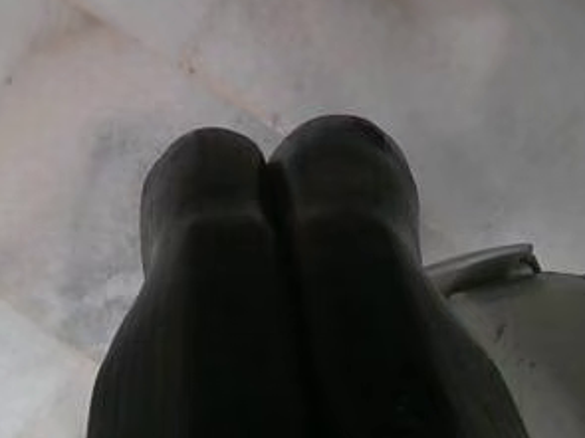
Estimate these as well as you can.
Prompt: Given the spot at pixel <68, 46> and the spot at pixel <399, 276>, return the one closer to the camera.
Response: the spot at pixel <399, 276>

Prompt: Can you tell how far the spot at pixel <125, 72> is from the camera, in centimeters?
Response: approx. 62.3 cm

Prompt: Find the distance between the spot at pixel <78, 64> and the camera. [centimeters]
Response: approx. 62.2 cm

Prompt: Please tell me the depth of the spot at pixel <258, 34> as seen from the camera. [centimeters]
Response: approx. 61.7 cm

